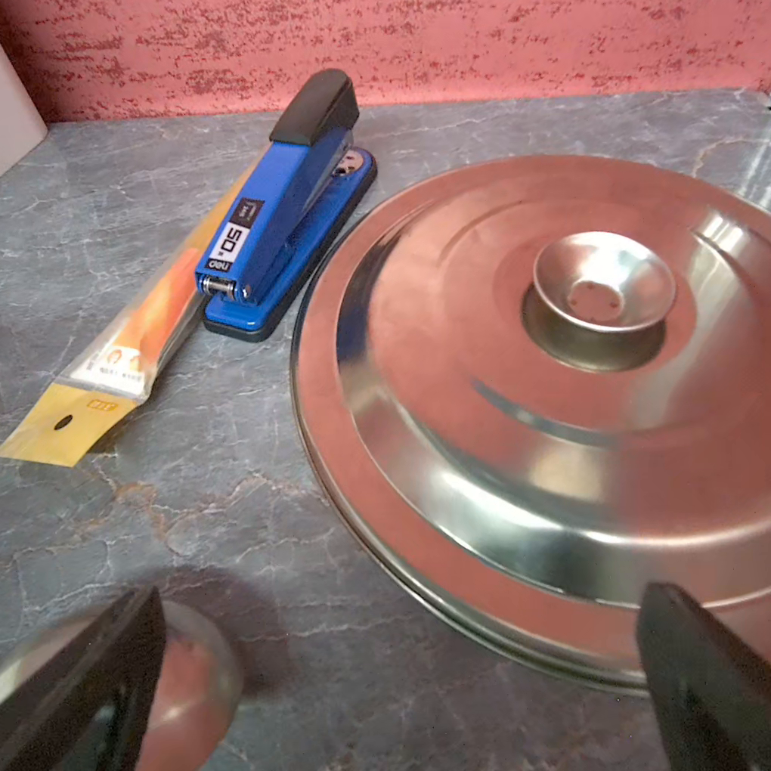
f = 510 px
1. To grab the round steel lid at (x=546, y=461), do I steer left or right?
right
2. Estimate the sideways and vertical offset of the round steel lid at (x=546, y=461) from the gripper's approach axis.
2.1 in right, 1.3 in down
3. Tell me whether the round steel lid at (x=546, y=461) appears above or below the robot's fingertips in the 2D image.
above
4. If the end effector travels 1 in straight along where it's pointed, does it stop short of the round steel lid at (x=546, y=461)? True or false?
true
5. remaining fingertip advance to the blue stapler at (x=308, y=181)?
8.0 in
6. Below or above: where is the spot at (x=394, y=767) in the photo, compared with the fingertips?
below
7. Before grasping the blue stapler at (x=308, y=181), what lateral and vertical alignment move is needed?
1.8 in left, 1.3 in up
